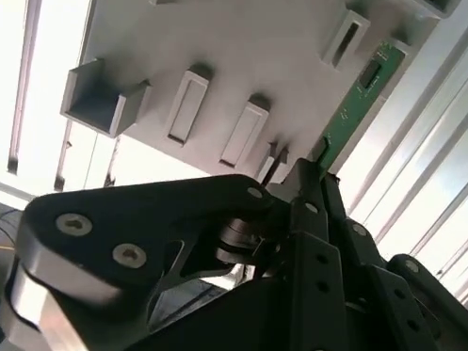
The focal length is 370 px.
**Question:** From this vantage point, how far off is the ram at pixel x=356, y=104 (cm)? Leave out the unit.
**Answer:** 15.8

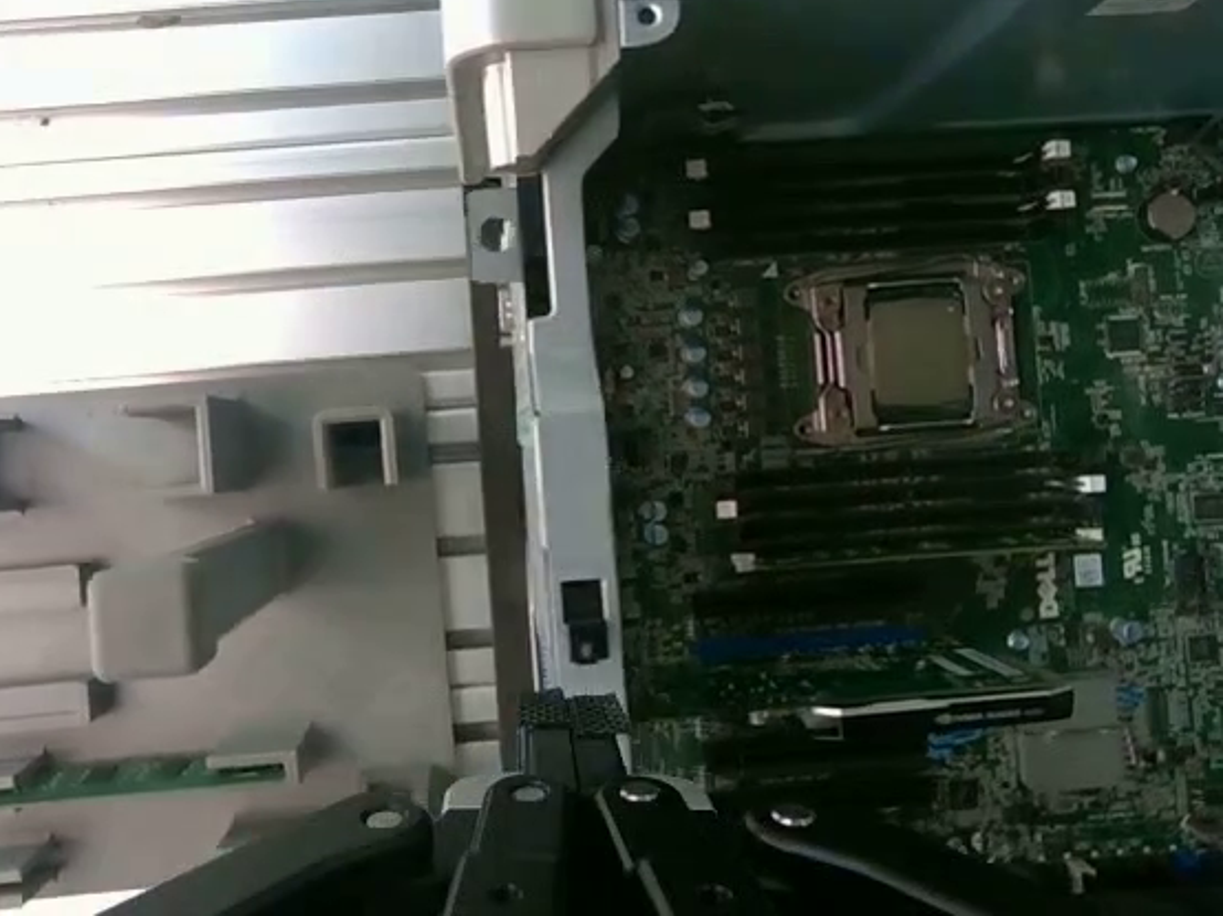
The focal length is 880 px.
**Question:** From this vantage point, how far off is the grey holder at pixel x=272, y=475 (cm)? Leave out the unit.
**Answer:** 36.6

